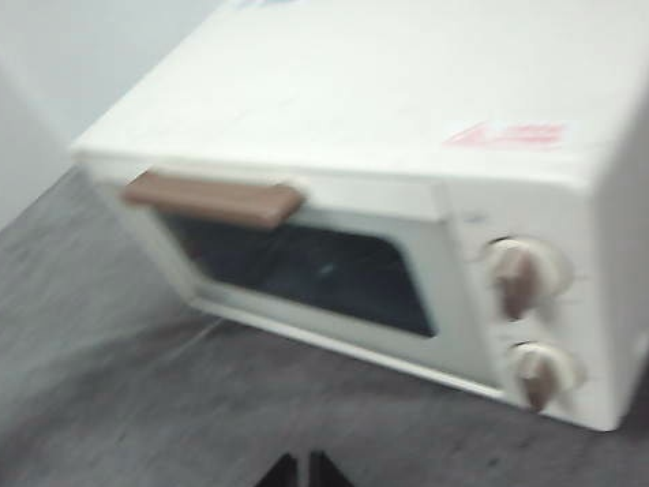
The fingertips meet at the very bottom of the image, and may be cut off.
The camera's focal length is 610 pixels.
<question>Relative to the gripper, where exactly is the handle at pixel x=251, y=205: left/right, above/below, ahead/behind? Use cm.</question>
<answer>left 2.6 / up 1.3 / forward 22.6</answer>
